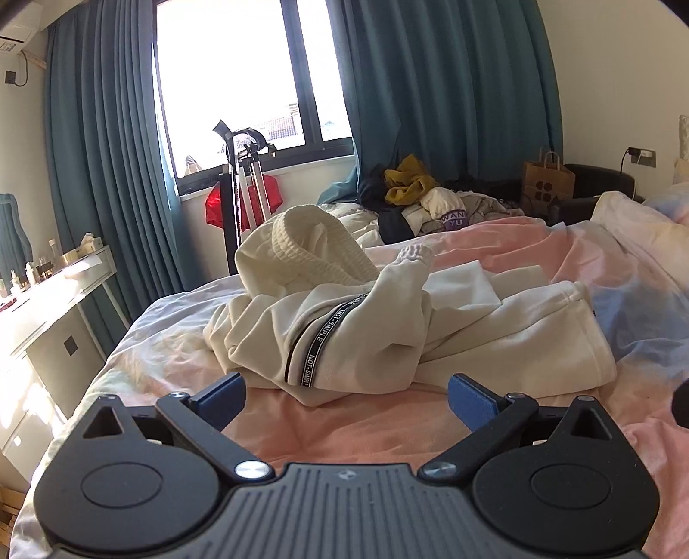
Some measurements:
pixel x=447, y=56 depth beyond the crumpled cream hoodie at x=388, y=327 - 1070mm
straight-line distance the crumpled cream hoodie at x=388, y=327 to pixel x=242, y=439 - 210mm
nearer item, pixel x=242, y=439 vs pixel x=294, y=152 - Pixel x=242, y=439
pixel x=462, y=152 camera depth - 1693mm
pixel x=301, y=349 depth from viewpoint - 340mm
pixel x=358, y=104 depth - 1417mm
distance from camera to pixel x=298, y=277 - 497mm
